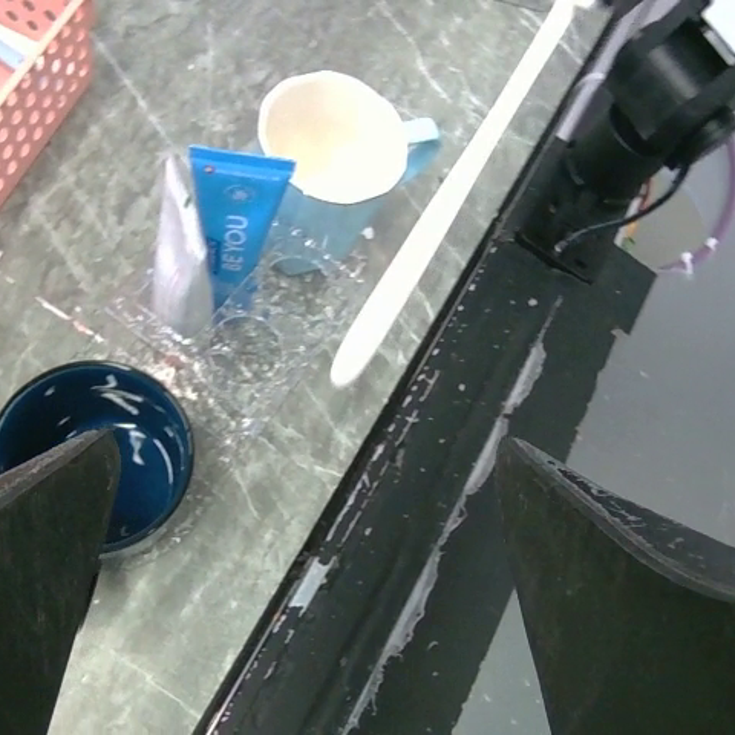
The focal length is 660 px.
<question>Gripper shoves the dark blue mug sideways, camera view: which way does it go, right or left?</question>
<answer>left</answer>
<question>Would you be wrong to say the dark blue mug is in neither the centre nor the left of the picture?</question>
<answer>yes</answer>
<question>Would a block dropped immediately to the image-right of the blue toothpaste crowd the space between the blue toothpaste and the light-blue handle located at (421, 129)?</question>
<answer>yes</answer>
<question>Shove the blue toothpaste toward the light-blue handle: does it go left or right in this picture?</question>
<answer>right</answer>
